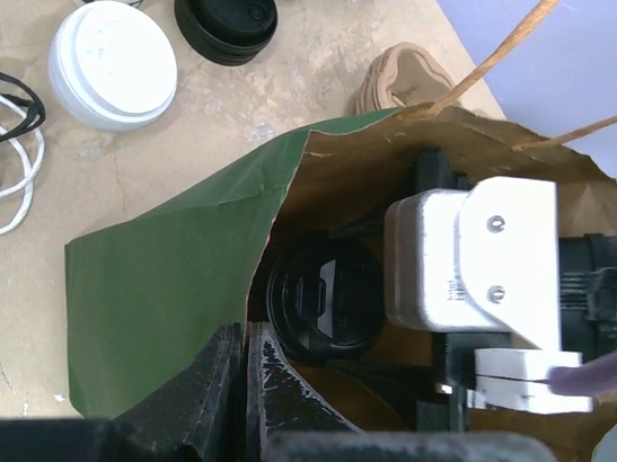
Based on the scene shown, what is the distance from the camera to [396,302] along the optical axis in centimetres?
15.1

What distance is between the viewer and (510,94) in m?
0.71

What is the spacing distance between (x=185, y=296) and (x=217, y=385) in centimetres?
7.7

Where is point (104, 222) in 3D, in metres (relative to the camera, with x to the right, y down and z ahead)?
(-0.157, -0.007, 0.361)

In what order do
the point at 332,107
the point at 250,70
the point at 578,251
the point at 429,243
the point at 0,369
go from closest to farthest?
1. the point at 429,243
2. the point at 578,251
3. the point at 0,369
4. the point at 250,70
5. the point at 332,107

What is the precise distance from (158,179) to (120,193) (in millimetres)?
34

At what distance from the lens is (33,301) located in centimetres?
32.2

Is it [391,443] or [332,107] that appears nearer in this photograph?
[391,443]

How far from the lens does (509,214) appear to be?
0.467 ft

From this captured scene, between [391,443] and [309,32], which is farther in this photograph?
[309,32]

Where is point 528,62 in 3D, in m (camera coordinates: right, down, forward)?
(0.290, -0.223, 0.673)

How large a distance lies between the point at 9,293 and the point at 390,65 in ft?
1.23

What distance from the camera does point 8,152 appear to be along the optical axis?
32.9 centimetres

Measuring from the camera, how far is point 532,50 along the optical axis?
65.9 centimetres

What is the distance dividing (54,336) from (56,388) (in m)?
0.04

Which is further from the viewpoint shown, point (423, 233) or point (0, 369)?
point (0, 369)

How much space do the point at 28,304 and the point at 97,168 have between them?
0.11 m

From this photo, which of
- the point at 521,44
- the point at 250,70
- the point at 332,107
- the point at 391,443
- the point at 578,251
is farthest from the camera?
the point at 521,44

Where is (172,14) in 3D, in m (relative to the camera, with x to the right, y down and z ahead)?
(-0.120, -0.190, 0.422)

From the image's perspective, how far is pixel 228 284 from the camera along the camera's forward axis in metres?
0.14

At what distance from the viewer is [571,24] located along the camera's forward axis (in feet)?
2.02

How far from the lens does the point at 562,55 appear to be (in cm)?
64.3

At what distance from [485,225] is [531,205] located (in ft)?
0.05
